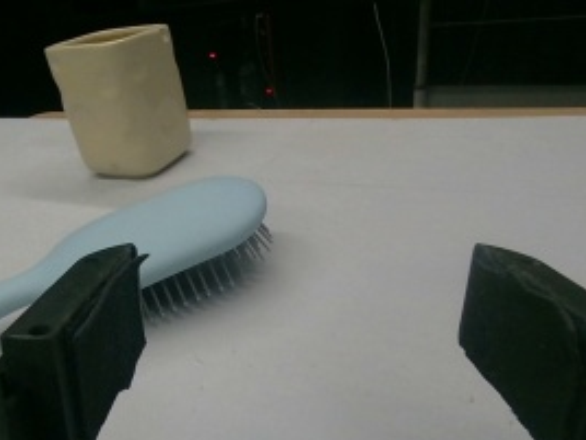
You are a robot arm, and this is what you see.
Operator: Determine the physical width of the cup. Report lengths in centimeters. Tell me briefly.
Robot: Probably around 9.5 centimeters.
Operator: Could you estimate how far the cup is from the camera (centimeters)? Tell me briefly.
Robot: About 34.5 centimeters.
